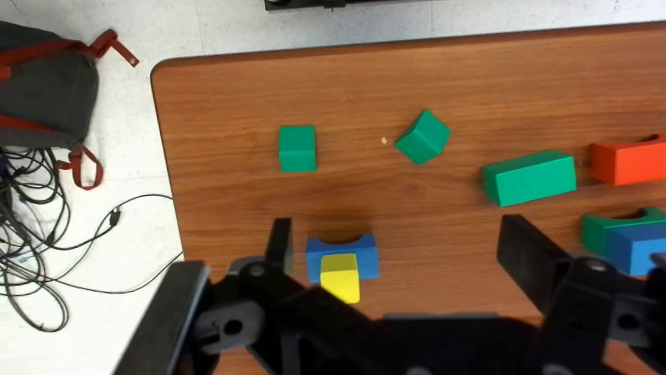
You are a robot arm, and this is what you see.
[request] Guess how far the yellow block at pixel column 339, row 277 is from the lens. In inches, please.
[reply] Measured from the camera, the yellow block at pixel column 339, row 277 is 11.4 inches away.
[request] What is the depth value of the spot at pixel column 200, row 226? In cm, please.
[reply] The spot at pixel column 200, row 226 lies at roughly 34.3 centimetres from the camera.
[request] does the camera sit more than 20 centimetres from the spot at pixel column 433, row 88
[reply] Yes
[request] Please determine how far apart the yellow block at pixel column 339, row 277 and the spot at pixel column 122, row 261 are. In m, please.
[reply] The distance from the yellow block at pixel column 339, row 277 to the spot at pixel column 122, row 261 is 1.110 metres.
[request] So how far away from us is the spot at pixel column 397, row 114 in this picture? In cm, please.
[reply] The spot at pixel column 397, row 114 is at a depth of 31.6 centimetres.
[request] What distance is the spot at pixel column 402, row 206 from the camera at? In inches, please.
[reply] The distance between the lens and the spot at pixel column 402, row 206 is 13.3 inches.
